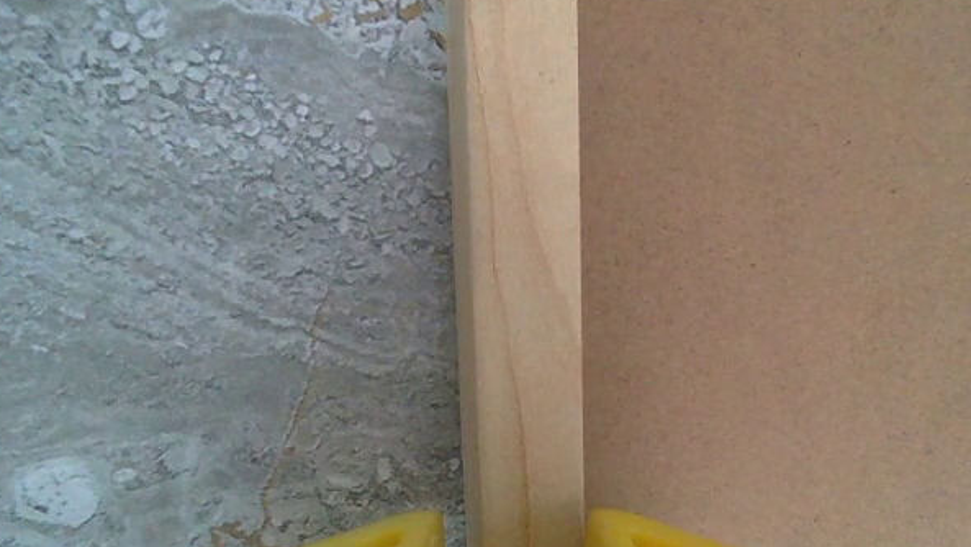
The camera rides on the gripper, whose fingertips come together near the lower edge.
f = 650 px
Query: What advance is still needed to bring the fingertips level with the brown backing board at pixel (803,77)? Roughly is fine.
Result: Close to 39 millimetres.
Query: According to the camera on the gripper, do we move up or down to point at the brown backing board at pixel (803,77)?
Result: Up, in the image.
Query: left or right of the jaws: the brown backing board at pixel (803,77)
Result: right
